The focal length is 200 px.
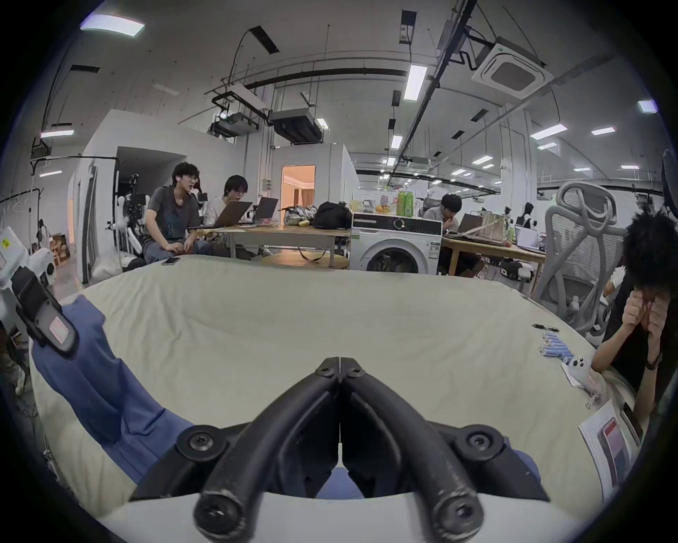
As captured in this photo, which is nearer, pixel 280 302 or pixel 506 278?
pixel 280 302

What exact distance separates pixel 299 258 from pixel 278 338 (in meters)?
1.36

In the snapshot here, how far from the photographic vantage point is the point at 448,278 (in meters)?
0.93

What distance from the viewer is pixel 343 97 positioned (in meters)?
4.92

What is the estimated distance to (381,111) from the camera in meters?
5.57

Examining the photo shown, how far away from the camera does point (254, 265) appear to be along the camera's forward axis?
956mm

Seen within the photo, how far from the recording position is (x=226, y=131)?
14.067 ft

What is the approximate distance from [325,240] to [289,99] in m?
6.48

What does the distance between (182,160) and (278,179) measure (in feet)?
10.02

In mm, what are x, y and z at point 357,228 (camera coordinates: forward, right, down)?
(1222, 116, -269)

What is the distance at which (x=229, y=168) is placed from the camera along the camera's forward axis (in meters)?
4.76

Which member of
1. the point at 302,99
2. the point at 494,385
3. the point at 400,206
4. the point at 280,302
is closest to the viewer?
the point at 494,385

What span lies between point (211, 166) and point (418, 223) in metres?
5.48

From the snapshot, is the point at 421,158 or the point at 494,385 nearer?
the point at 494,385

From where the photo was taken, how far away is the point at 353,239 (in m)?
1.24

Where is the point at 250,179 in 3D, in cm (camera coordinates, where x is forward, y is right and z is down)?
(527.4, -264.6, -277.5)

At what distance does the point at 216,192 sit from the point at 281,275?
5245 mm

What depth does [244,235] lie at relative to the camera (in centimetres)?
130.5

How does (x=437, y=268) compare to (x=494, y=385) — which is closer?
(x=494, y=385)

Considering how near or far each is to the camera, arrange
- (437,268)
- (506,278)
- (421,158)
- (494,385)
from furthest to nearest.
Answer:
(421,158), (506,278), (437,268), (494,385)

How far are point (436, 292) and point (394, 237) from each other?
0.57 metres

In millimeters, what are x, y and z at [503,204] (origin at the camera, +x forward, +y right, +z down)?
(4562, 5052, -2055)

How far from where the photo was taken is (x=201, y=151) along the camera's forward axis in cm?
368.3
